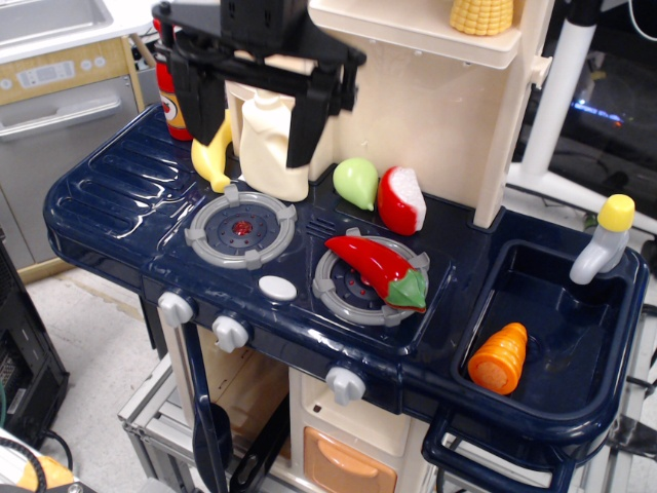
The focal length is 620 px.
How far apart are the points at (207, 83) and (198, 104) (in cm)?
1.3
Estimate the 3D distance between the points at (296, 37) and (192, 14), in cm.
5.0
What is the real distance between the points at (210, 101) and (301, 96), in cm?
6.1
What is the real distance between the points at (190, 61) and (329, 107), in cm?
6.9
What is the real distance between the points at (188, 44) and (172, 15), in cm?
1.4
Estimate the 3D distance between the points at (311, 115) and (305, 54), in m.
0.028
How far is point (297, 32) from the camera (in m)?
0.290
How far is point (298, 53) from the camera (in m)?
0.281
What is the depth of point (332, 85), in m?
0.294
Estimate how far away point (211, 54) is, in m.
0.303
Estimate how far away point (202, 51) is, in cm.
30.3
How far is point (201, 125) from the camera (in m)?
0.324
